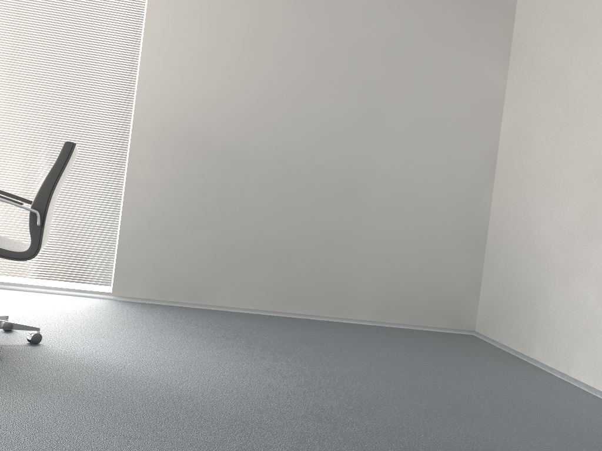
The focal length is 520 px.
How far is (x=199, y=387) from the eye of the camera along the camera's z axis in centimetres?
234

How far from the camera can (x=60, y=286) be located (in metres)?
4.15

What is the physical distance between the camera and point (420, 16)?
175 inches

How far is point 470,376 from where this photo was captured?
3123mm

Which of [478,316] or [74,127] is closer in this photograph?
[74,127]

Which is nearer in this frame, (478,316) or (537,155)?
(537,155)

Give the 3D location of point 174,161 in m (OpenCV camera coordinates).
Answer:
(-1.02, -0.52, 4.19)

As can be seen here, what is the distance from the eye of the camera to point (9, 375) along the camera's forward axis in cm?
220

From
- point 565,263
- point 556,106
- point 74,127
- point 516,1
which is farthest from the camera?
point 516,1

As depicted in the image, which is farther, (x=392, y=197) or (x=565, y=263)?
(x=392, y=197)

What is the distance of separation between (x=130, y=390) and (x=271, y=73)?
9.47ft

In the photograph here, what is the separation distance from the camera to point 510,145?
439 cm

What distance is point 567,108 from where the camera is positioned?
12.1ft

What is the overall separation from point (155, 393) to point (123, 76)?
113 inches

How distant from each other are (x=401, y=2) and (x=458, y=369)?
3033mm

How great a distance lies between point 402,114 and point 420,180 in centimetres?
59

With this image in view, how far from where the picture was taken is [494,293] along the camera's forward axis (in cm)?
435

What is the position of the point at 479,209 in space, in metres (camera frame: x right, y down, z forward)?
(1.56, -0.14, 4.57)

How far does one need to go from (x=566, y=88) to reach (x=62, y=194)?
3.89 metres

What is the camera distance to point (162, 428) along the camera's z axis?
6.12 ft

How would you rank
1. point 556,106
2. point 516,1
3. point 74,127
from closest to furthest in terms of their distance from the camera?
point 556,106, point 74,127, point 516,1

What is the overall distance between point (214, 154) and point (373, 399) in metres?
2.48

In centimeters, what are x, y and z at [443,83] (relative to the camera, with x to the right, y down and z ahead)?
(123, -123, 450)
